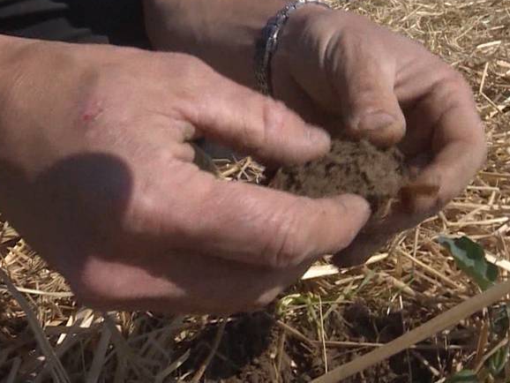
[INFO] the clump of dry soil @ x=348, y=174 distance to camera: 463 millimeters
